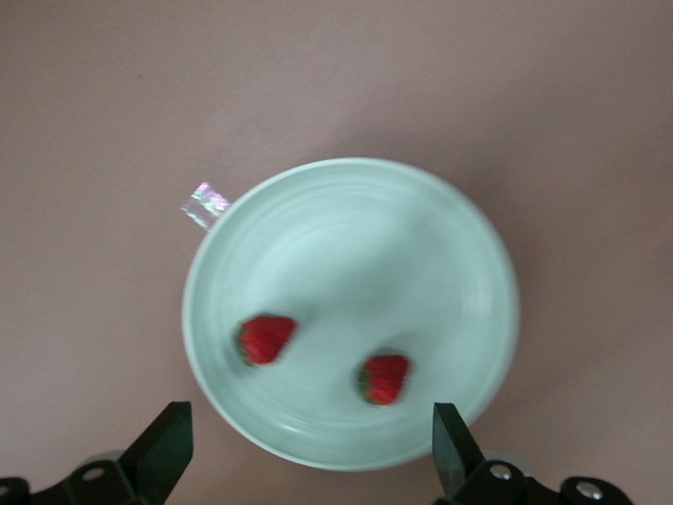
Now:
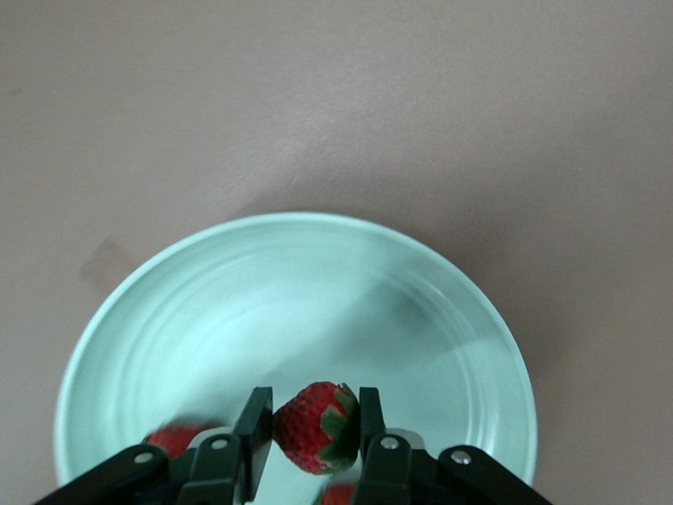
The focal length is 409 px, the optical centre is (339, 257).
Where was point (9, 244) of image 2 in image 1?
[136, 189]
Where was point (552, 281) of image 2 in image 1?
[529, 206]
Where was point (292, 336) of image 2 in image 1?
[342, 250]
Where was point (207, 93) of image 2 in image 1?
[277, 73]
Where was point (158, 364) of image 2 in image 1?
[246, 272]
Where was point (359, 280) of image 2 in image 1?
[389, 207]
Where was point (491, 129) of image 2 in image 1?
[484, 95]
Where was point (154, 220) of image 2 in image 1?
[239, 168]
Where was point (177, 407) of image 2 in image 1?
[259, 304]
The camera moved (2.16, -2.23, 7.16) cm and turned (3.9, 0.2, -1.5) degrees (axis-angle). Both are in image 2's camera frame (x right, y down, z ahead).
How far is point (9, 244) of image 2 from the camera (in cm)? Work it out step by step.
Same point in image 1: (136, 189)
Lens distortion: small
Corrected for the turn = (136, 189) rotated by (-3.9, -0.2, 1.5) degrees = (138, 212)
Shift in x = 138 - 9 = 129 px
Pixels from centre = 138 - 339 = -201 px
Depth = (focal length · move right - pixels from centre · move ahead) / shift = (409 · 2.16 - (-201) · 7.16) / 129 = (883.44 - (-1439.16)) / 129 = 2322.6 / 129 = 18.0 cm
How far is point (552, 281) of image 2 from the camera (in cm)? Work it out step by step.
Same point in image 1: (529, 206)
Lens distortion: small
Corrected for the turn = (529, 206) rotated by (-3.9, -0.2, 1.5) degrees = (527, 239)
Shift in y = 239 - 281 = -42 px
Pixels from centre = 239 - 257 = -18 px
Depth = (focal length · move down - pixels from centre · move ahead) / shift = (409 · (-2.23) - (-18) · 7.16) / (-42) = (-912.07 - (-128.88)) / (-42) = -783.19 / (-42) = 18.6 cm
